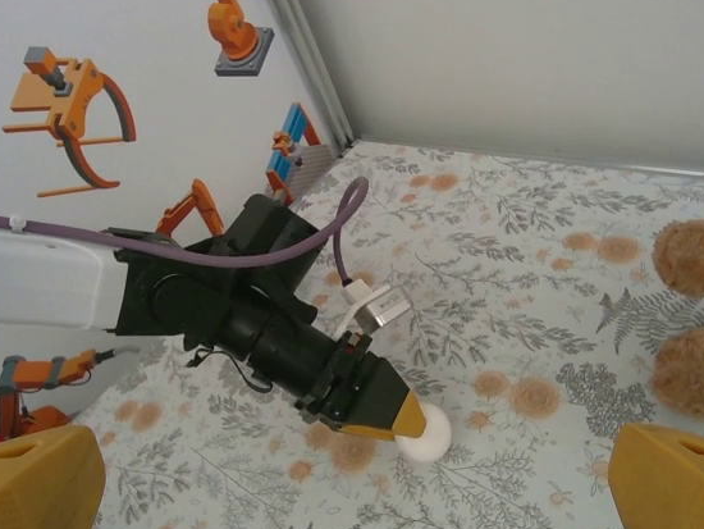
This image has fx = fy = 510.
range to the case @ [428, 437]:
42.0 centimetres
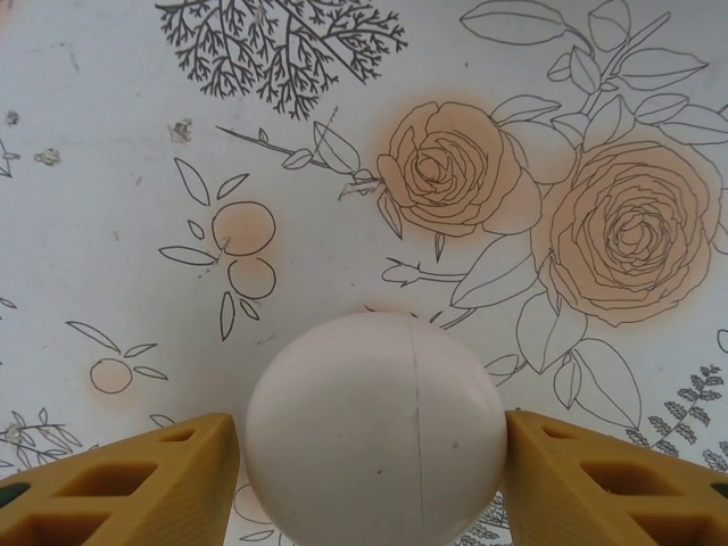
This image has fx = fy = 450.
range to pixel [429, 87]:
8.7 centimetres
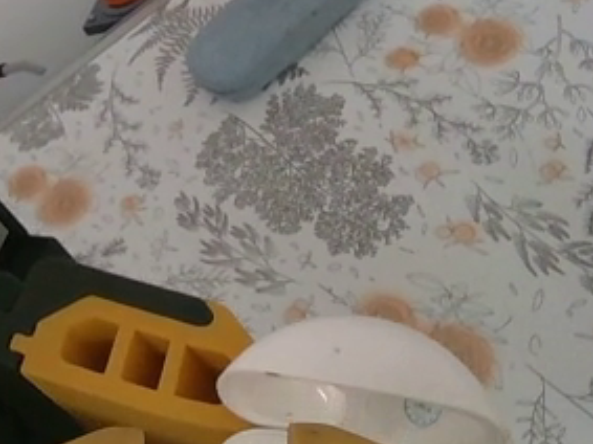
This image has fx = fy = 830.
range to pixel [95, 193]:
56.5 centimetres
